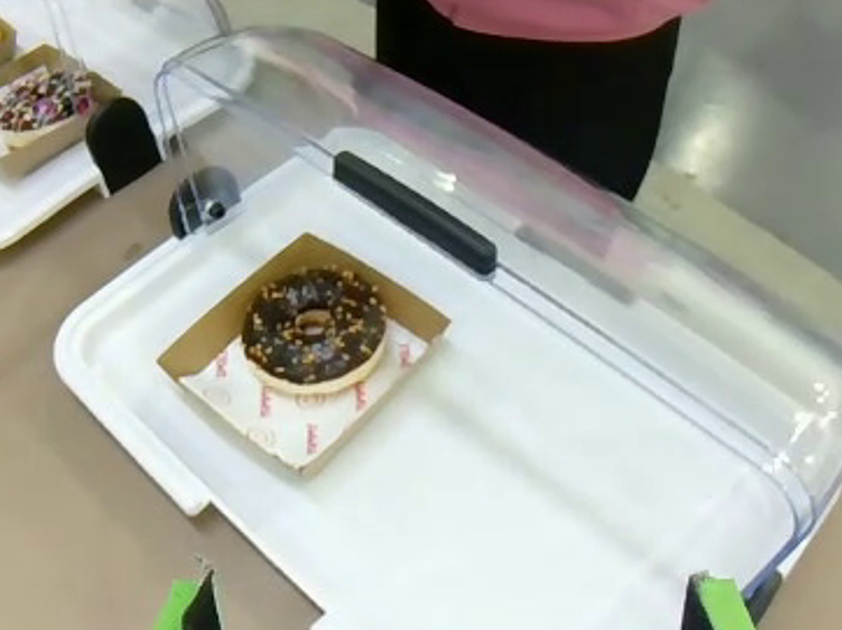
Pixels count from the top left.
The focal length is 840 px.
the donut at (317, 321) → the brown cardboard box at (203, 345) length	3.0 inches
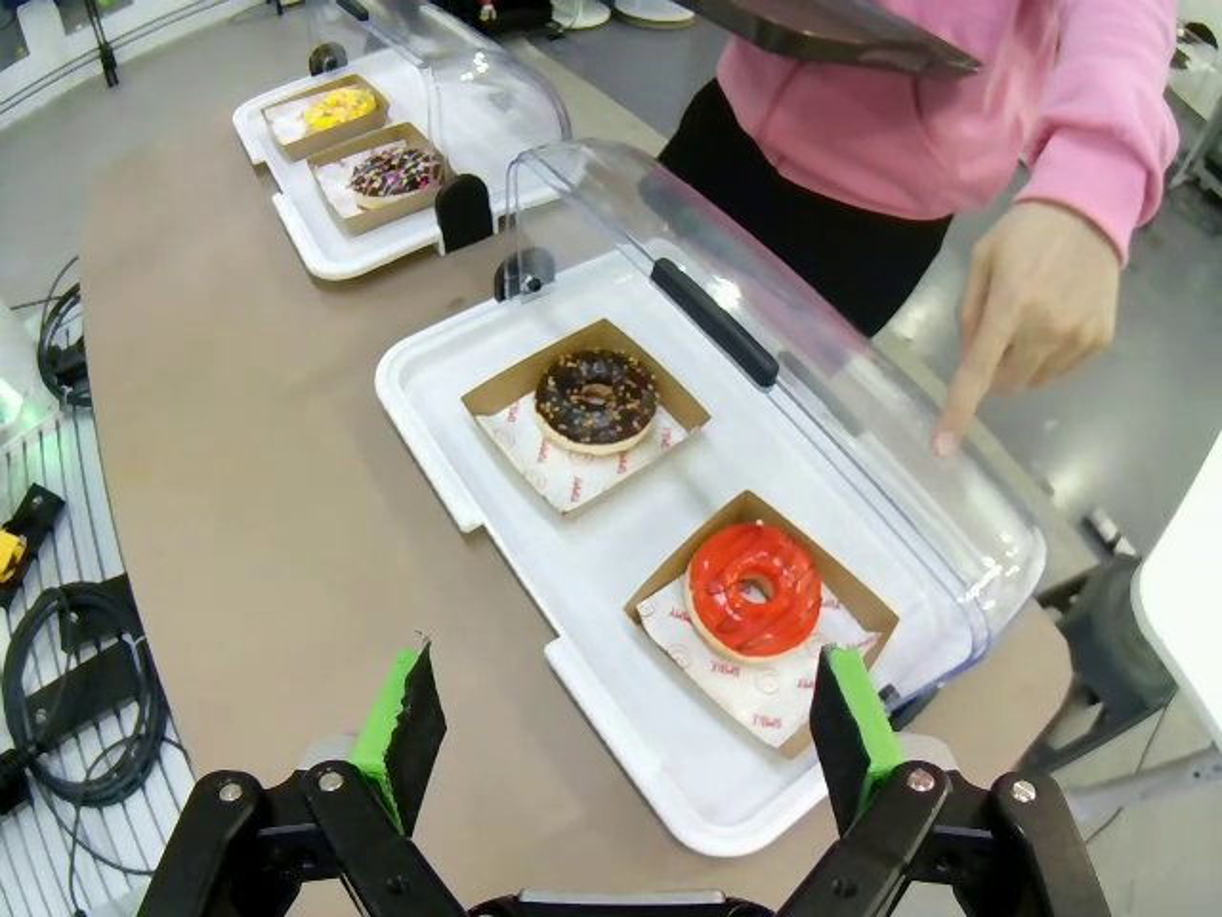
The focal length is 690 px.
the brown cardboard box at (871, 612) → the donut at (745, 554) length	4.0 inches
